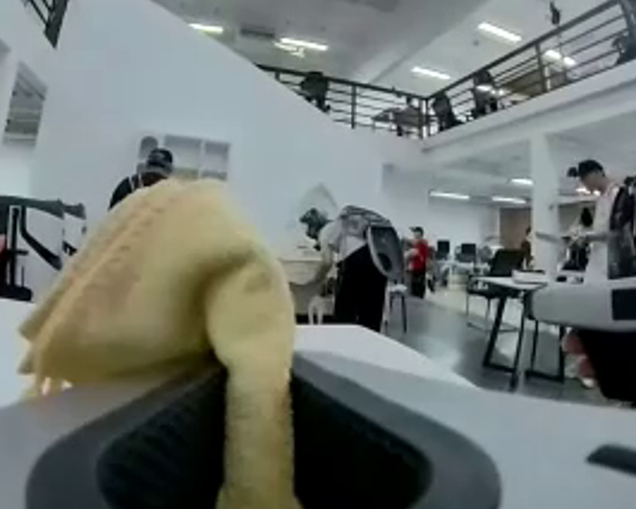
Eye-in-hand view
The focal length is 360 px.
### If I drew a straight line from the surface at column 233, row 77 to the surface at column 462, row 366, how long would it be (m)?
3.65 m

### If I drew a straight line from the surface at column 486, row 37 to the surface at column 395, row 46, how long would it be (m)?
2.06 m

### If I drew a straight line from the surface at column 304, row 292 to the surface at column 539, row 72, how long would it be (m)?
4.38 m

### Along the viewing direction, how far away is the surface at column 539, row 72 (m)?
4.38 m

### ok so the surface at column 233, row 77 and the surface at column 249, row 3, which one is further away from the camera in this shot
The surface at column 249, row 3

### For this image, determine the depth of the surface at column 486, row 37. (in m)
6.73 m

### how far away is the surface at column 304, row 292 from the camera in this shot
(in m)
3.64 m

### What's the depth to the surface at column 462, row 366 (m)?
3.13 m

